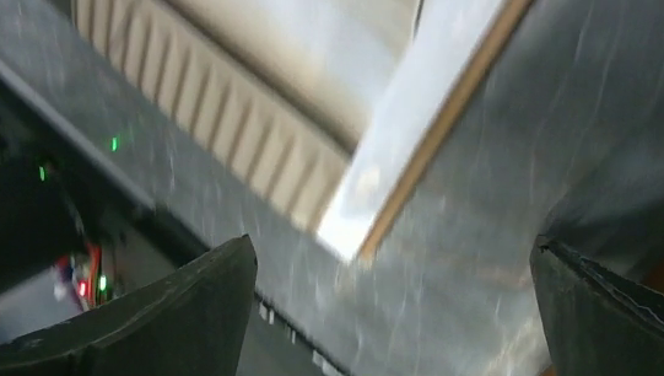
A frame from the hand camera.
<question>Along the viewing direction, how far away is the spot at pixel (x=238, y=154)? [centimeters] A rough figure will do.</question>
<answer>21</answer>
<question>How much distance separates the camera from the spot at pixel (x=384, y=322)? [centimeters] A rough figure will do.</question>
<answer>20</answer>
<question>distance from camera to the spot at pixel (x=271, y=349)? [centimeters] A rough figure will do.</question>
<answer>26</answer>
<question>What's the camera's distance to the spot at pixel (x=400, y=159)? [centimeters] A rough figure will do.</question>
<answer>16</answer>
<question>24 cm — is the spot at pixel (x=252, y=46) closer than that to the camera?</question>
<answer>yes</answer>
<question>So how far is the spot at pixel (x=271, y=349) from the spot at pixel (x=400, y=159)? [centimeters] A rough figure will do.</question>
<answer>14</answer>
